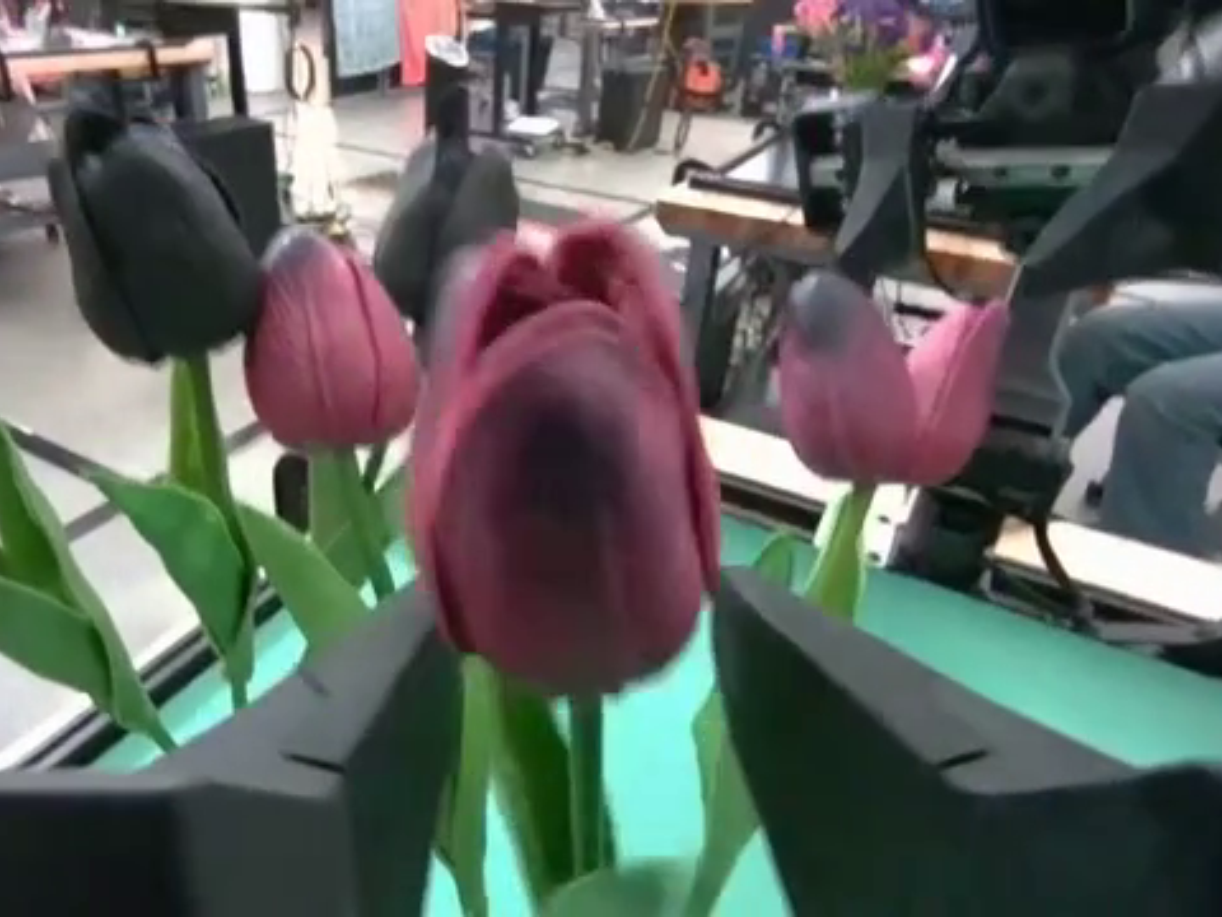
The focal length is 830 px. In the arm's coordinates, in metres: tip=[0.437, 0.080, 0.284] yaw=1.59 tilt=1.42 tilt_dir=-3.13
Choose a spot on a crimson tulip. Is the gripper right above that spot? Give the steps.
Crimson tulip: pixel (563, 485)
Where the gripper would land: (598, 609)
Gap right in the image: about -0.007 m
Gap up in the image: about -0.011 m (measured parallel to the ground, though from here the point appears above the landing spot)
Image right, in the arm's axes = (cos(yaw), sin(yaw)) = (cos(1.59), sin(1.59)) = (-0.019, 1.000)
Image up, in the arm's axes = (-sin(yaw), cos(yaw)) = (-1.000, -0.019)
Move = gap right * image right + gap up * image up = -0.007 * (-0.019, 1.000) + (-0.011) * (-1.000, -0.019) = (0.011, -0.007) m
Target = tip + move = (0.437, 0.080) + (0.011, -0.007) = (0.448, 0.073) m
Distance to move = sqrt(0.011^2 + (-0.007)^2) = 0.013 m
Lined up (within 0.02 m)? 0.013 < 0.02, so yes
